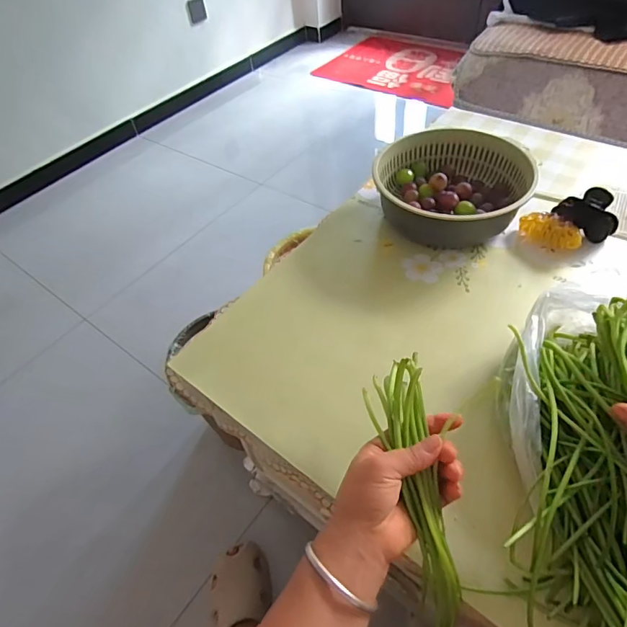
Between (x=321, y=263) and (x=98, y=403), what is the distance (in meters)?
1.103

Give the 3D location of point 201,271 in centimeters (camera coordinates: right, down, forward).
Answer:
(-43.2, -16.2, 164.2)

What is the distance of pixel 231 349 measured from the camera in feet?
1.753

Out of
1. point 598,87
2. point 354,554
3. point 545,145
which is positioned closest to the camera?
point 354,554

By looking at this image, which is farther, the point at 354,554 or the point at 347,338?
the point at 347,338

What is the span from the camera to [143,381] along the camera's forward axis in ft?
4.936

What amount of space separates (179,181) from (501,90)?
120.1cm

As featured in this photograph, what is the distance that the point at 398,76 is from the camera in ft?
7.134

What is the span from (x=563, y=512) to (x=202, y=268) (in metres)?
1.475

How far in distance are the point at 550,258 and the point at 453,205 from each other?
0.153 m

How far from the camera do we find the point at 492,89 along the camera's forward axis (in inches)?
47.06

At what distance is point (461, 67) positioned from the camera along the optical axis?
48.95 inches

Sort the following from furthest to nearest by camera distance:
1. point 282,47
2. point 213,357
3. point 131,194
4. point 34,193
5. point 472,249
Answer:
point 282,47 > point 131,194 > point 34,193 > point 472,249 > point 213,357

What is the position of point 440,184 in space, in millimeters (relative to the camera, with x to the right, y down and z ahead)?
(194, -197, 650)

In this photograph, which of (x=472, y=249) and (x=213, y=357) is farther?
(x=472, y=249)

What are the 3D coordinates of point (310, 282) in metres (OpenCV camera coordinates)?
(-0.004, -0.042, 0.585)

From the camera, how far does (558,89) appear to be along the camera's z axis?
1.097m

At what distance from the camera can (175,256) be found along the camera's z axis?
5.012 feet

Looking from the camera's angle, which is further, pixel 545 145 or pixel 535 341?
pixel 545 145

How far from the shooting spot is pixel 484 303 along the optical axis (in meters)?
0.547

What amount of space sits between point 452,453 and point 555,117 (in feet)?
3.695

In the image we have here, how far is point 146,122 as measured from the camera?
207.0 centimetres

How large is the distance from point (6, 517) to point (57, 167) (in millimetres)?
1178
